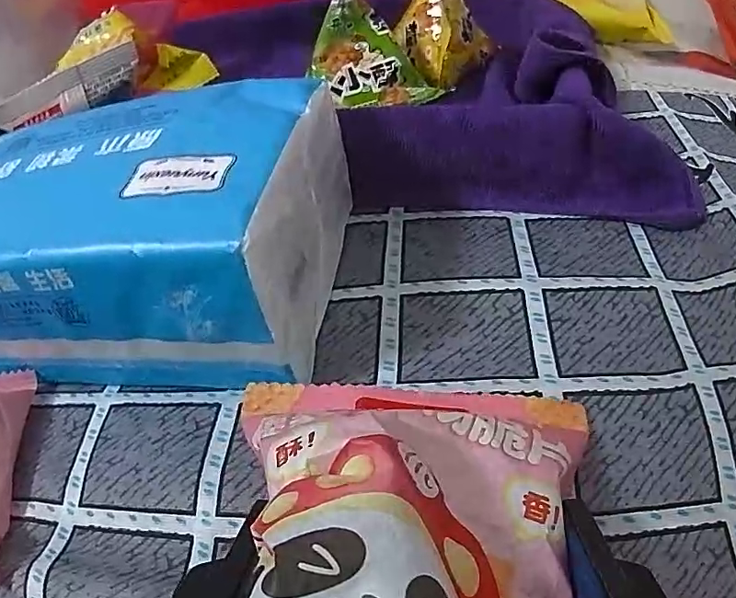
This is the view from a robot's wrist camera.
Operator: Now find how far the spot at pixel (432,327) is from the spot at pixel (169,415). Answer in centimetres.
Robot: 7.8 centimetres
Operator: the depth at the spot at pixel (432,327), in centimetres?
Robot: 16.0 centimetres
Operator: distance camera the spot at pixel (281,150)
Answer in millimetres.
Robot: 134 millimetres
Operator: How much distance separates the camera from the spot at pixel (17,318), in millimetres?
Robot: 139 millimetres
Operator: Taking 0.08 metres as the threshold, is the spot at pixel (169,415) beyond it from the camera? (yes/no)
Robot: Yes
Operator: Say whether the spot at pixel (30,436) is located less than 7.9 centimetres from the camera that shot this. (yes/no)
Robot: No
